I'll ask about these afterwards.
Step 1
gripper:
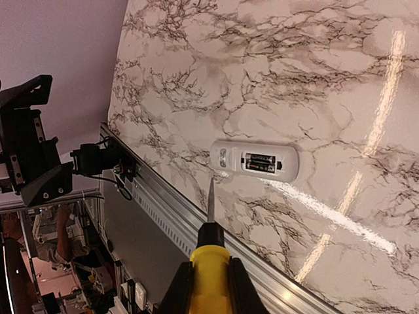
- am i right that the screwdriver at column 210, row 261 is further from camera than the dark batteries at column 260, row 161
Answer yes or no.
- No
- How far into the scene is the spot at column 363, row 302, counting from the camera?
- 19.9cm
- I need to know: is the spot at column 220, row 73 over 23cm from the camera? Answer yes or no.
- Yes
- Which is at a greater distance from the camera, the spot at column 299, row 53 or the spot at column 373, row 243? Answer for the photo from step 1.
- The spot at column 299, row 53
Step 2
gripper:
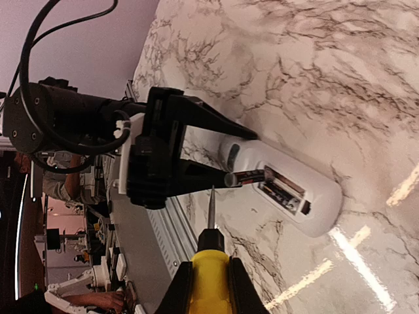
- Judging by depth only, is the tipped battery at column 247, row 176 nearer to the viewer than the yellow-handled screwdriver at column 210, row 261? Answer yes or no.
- No
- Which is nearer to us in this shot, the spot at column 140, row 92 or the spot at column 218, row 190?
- The spot at column 218, row 190
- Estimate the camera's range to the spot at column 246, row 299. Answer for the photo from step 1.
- 6.2cm
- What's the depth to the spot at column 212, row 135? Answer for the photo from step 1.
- 36.9cm
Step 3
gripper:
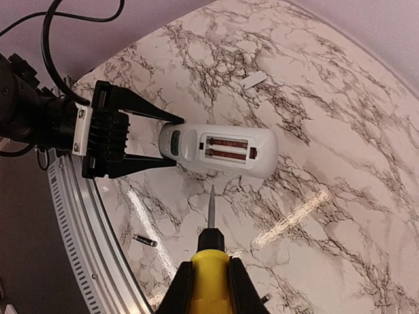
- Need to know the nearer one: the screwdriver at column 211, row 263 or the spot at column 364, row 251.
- The screwdriver at column 211, row 263
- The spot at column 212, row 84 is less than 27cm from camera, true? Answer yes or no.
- No
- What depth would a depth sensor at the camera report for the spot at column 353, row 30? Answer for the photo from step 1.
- 19.1cm
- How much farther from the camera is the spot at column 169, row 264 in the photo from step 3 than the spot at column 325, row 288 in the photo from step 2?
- 20.1cm
